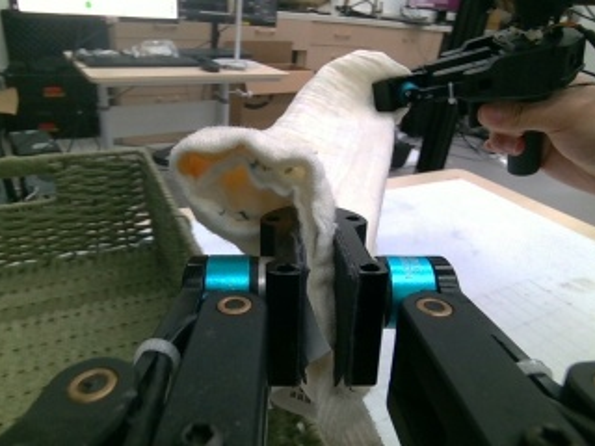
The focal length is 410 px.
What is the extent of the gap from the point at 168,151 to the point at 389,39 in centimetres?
195.5

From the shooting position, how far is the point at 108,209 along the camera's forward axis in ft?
1.340

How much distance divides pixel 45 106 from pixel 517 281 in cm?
272.1

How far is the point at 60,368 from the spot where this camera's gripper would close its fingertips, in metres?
0.279

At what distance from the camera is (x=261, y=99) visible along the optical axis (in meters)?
2.487

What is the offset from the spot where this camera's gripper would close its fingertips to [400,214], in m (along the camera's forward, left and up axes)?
(0.498, -0.150, 0.020)

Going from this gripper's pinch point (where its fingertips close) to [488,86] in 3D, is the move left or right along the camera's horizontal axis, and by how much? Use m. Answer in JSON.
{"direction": "right", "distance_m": 0.128}

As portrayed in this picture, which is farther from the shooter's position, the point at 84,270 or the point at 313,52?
the point at 313,52

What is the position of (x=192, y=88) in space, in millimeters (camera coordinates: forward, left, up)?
(2318, 616, 788)

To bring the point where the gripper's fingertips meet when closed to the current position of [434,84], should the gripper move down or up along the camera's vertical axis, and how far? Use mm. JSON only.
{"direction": "up", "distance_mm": 109}

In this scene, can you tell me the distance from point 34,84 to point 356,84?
2.654 m

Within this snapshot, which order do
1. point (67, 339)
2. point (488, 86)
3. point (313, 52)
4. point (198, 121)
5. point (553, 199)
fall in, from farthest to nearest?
point (313, 52) → point (553, 199) → point (198, 121) → point (67, 339) → point (488, 86)

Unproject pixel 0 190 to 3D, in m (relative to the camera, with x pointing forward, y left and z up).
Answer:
(1.337, 1.040, 0.114)

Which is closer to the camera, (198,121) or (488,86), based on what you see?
(488,86)

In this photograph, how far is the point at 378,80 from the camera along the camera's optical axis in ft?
1.016

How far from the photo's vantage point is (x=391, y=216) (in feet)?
1.969

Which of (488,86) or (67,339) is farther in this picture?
(67,339)

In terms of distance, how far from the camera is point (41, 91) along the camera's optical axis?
7.610 feet

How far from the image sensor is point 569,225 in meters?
0.683

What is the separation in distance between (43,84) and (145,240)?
8.074ft

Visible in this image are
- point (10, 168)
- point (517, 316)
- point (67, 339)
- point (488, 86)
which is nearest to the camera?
point (488, 86)

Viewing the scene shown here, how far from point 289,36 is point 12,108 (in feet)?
5.818

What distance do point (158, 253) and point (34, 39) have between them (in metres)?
2.643

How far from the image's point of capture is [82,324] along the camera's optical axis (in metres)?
0.338

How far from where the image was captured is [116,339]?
1.075ft

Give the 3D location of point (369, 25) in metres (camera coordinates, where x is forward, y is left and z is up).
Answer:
(3.042, -0.528, 1.478)

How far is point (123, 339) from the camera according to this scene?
329mm
